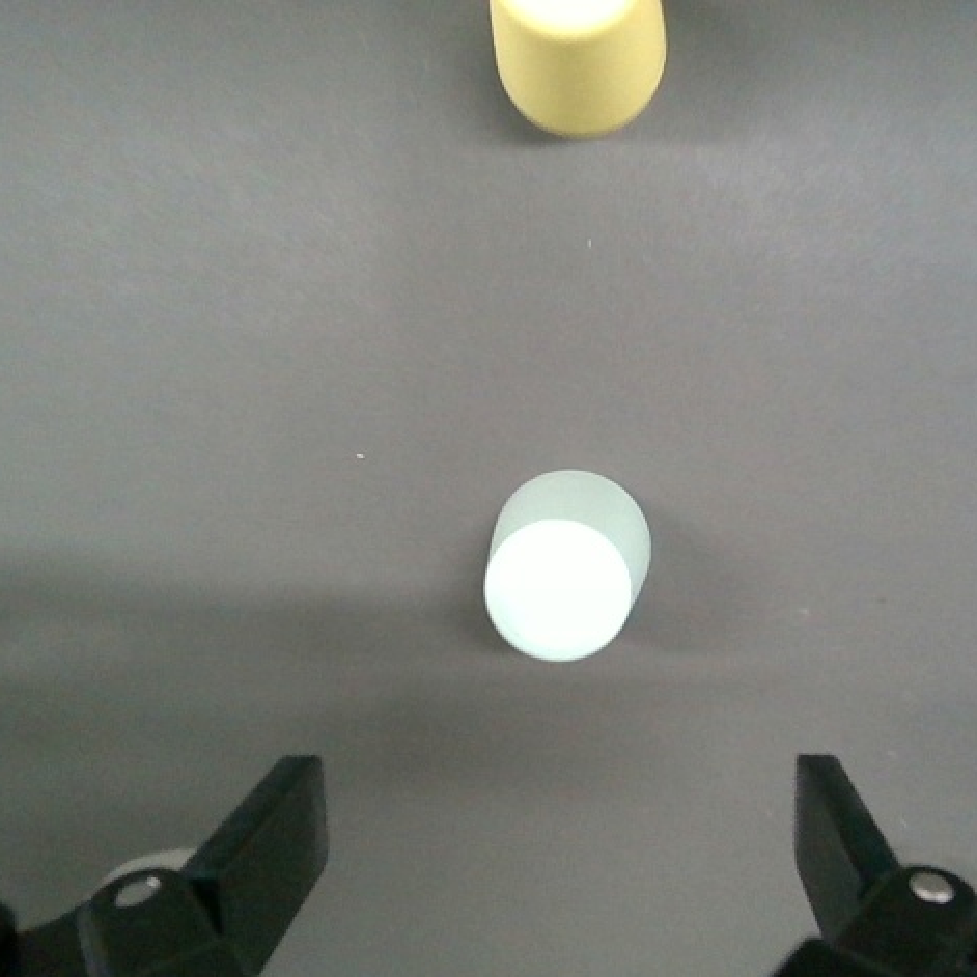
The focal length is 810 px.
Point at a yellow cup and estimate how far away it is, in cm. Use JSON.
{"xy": [579, 61], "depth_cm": 30.2}
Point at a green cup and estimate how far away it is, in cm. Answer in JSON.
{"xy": [567, 563], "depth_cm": 29.7}
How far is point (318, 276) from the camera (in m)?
0.376
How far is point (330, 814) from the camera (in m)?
0.416
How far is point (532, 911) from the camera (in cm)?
42.1
